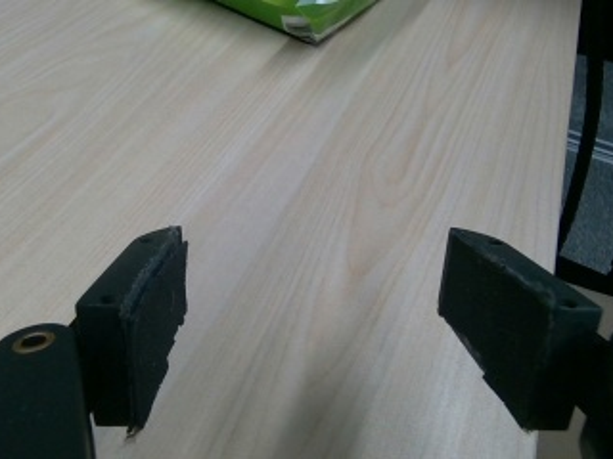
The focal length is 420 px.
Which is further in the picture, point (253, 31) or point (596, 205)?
point (596, 205)

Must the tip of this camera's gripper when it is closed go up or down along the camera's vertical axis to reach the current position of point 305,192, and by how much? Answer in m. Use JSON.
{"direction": "up", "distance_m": 0.024}

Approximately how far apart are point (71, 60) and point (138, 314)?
20.9 centimetres

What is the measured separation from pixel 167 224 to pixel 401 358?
10.0 cm

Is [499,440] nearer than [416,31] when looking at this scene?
Yes

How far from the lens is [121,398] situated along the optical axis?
0.225 feet

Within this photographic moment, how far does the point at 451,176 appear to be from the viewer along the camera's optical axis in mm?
192

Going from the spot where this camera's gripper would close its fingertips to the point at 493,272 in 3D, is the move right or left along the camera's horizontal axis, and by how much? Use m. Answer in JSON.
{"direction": "right", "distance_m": 0.035}

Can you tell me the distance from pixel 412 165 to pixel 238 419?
0.131 metres

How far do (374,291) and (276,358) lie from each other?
0.044m

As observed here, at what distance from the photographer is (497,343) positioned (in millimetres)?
83

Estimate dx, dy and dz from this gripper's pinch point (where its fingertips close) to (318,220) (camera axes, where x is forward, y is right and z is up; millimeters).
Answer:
(57, 3, 11)

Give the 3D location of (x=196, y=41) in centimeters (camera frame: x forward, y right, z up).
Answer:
(23.7, -6.4, 11.0)

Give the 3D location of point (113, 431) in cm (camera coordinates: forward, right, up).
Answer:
(11.8, -5.7, -6.0)

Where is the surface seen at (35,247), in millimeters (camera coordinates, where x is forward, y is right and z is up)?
(151, -103, -7)

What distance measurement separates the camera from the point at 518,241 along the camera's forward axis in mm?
174

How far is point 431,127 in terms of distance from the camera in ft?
0.691

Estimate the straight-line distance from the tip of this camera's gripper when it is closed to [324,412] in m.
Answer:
0.051

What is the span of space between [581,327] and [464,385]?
0.076m

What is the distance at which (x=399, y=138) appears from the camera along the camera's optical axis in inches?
8.02

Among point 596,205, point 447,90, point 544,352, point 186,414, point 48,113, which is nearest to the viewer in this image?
point 544,352

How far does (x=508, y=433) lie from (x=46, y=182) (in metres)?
0.195

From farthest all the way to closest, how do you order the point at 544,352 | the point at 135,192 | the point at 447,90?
1. the point at 447,90
2. the point at 135,192
3. the point at 544,352

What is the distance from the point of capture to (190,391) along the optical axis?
12.8 cm

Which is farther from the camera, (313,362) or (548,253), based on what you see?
(548,253)

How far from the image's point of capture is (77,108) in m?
0.197

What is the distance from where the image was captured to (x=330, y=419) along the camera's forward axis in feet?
0.419
